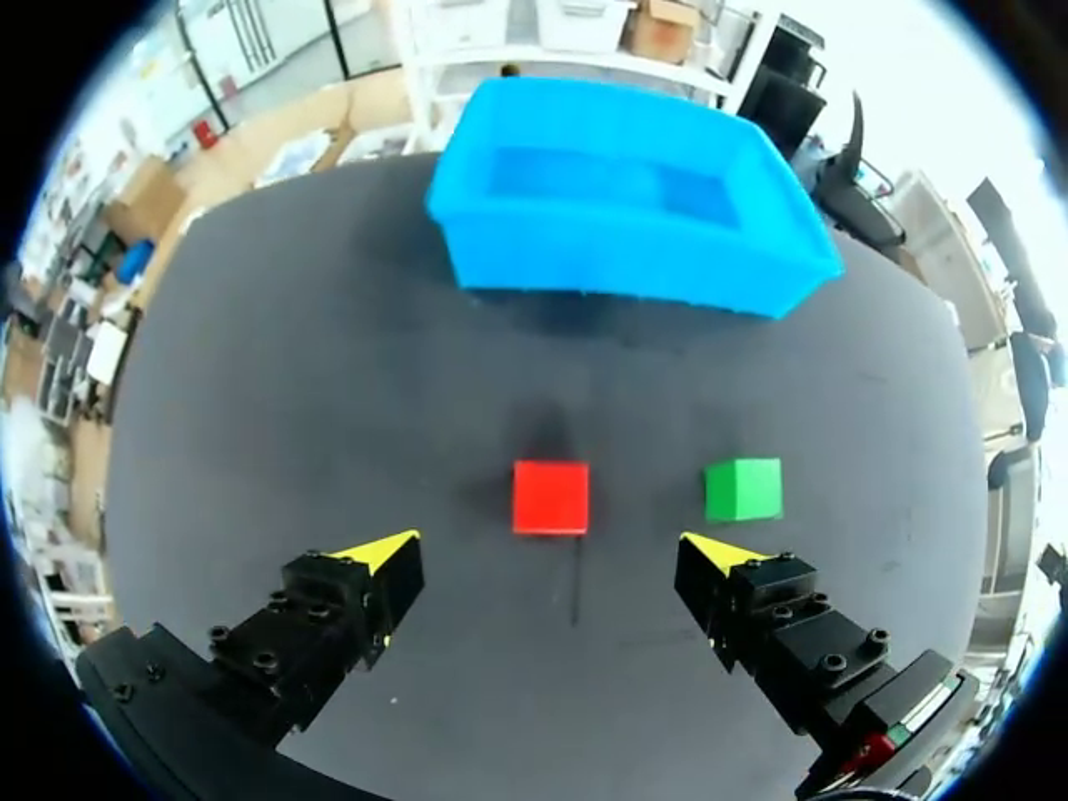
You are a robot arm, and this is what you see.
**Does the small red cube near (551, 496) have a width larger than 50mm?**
nope

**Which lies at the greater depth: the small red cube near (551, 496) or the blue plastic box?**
blue plastic box

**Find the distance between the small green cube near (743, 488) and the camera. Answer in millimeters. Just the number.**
147

